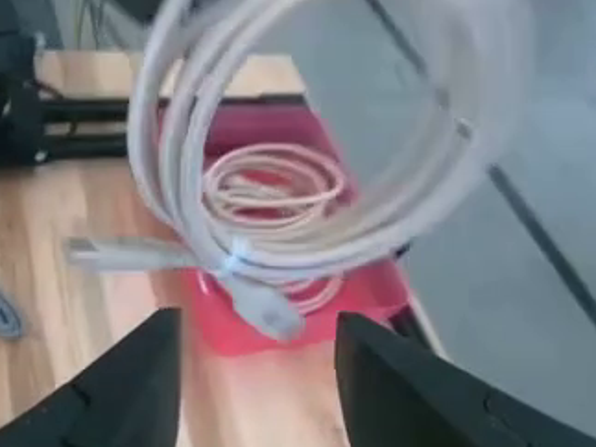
The hanging coil at pixel column 331, row 100 and the point at column 139, row 362 are 2.4 metres apart.
In camera coordinates, the hanging coil at pixel column 331, row 100 has a depth of 2.4 metres.
From the lens, the point at column 482, row 185 is about 2.4 metres away.
As for the point at column 139, row 362 and the point at column 187, row 26, the farther away is the point at column 187, row 26.
The distance between the lens and the point at column 47, row 300 is 0.5 metres.
The point at column 537, row 261 has a depth from the camera of 2.2 metres.
The point at column 506, row 241 appears at a camera distance of 2.2 metres.
